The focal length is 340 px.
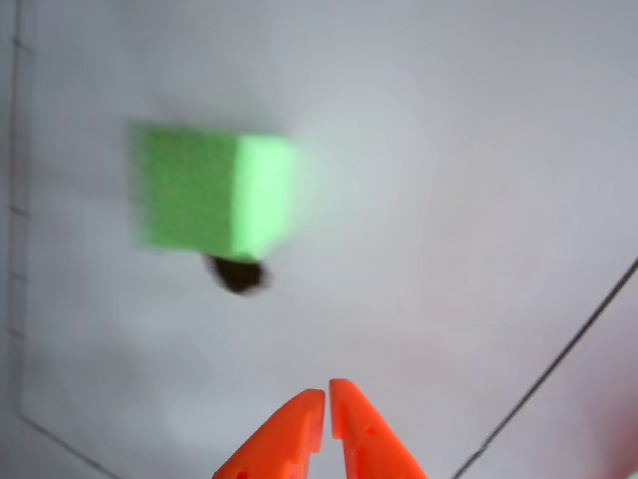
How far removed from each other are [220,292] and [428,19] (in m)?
0.118

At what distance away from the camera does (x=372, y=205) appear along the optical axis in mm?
116

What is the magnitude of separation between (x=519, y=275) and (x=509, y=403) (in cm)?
4.9

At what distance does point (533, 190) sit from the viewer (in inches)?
3.96

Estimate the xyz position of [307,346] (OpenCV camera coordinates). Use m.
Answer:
(-0.004, 0.041, 0.139)

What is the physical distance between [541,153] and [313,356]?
105 mm

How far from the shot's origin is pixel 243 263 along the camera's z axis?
136 mm

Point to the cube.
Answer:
(214, 191)

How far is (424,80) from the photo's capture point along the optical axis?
10.0 centimetres

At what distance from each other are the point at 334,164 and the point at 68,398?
0.195m

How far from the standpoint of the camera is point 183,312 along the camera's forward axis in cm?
15.1

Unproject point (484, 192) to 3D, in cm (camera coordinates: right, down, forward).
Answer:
(5.1, -1.6, 10.5)

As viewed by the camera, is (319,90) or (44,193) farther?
(44,193)

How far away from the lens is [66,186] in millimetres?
148

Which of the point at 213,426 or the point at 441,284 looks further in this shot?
the point at 213,426

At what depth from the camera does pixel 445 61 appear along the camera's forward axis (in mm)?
97

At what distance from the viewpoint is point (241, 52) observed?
0.363 ft
